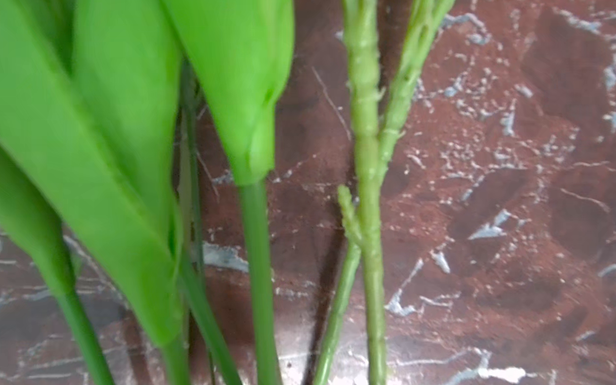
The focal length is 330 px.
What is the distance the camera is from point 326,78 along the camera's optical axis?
0.112 metres

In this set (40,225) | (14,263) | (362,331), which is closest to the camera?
(40,225)

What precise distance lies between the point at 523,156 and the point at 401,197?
4.8 centimetres

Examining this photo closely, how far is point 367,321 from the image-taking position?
11.4cm

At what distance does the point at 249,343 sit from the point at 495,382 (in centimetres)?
10.0

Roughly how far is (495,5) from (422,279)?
0.090 m

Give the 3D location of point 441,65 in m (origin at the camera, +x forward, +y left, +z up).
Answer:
(0.122, -0.043, 0.039)

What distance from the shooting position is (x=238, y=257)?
107 mm

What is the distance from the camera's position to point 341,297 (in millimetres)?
111

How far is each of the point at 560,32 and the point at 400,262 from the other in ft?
0.303

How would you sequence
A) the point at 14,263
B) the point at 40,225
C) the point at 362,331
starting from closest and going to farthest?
the point at 40,225
the point at 14,263
the point at 362,331

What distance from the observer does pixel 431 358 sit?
12.8cm

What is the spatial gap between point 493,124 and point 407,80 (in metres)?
0.044

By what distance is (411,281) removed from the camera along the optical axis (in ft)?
0.406

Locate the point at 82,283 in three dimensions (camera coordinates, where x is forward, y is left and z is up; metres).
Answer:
(0.096, 0.073, -0.027)

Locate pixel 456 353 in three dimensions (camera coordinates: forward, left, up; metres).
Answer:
(0.130, -0.056, -0.059)

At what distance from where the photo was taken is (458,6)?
0.122 meters

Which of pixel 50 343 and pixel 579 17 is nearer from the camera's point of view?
pixel 50 343

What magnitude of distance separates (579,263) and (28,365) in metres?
0.203

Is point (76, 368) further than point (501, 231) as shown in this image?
No

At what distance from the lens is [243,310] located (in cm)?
10.8

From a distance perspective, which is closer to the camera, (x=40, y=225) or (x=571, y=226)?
(x=40, y=225)

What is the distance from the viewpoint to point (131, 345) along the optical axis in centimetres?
10.0
